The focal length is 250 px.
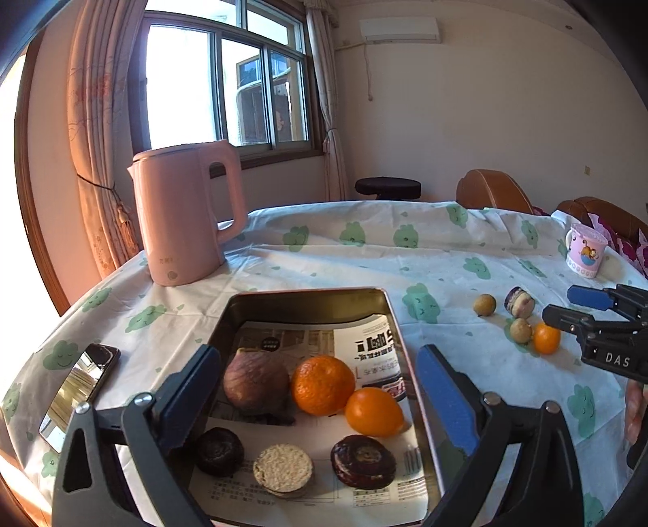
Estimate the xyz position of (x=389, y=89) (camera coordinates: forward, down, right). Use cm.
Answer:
(184.7, -184.9, 72.0)

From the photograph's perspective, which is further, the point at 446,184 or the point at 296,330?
the point at 446,184

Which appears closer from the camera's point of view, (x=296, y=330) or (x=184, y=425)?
(x=184, y=425)

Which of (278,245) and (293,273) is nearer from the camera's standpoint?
(293,273)

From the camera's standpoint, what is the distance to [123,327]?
257 mm

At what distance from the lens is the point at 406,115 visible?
1.928m

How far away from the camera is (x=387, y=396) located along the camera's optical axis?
14.4 centimetres

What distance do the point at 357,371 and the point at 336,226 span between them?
27.9cm

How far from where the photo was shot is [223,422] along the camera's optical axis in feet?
0.508

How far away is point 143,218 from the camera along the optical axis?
0.986 feet

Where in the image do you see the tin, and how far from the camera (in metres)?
(308, 298), 0.232 metres

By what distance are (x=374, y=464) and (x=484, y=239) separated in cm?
41.5

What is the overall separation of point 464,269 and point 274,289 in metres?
0.277

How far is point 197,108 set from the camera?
40.51 inches

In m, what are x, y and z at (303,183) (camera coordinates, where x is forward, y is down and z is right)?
(1.974, -0.788, -0.108)

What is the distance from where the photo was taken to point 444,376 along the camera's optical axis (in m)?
0.077

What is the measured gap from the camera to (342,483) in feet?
0.373
